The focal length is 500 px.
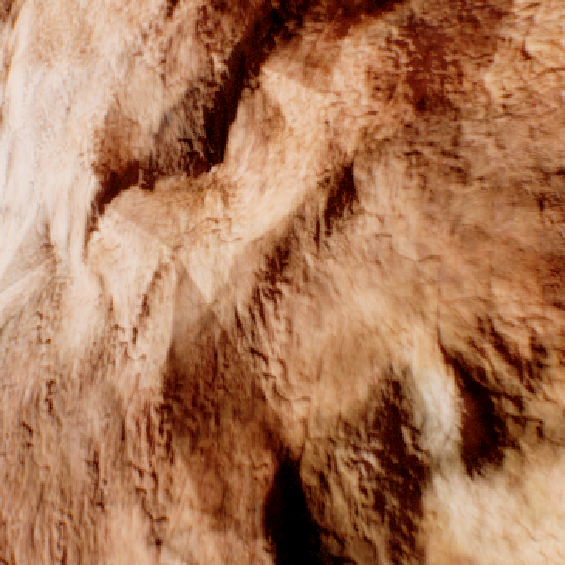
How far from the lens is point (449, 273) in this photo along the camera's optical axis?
1946 mm

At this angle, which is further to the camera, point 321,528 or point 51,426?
point 51,426

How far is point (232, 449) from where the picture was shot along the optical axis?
267 cm

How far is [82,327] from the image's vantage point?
11.4ft

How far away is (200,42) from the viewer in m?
3.16

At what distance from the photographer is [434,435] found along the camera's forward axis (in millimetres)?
2203

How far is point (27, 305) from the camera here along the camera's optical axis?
411 cm

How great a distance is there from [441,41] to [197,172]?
5.63 feet

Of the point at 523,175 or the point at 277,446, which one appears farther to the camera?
the point at 277,446

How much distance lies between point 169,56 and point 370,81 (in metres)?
1.60

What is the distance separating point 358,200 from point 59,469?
2.58 m

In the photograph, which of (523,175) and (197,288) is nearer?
(523,175)

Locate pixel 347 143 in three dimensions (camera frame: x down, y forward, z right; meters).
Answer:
(-0.69, 2.40, 0.31)

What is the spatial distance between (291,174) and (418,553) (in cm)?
175

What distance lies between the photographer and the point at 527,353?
1.90 meters

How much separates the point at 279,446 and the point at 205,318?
2.55 feet

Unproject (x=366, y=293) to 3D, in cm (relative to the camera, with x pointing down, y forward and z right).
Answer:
(3, 219, 35)

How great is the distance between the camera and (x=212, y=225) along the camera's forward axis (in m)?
2.87

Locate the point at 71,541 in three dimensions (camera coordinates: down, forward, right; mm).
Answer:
(1530, 3077, -1278)

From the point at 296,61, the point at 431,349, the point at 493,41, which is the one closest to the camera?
the point at 431,349

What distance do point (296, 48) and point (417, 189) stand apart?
1369 millimetres

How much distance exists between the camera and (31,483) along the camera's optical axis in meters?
3.37

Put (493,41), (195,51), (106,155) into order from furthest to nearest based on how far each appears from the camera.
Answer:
(106,155) > (195,51) > (493,41)
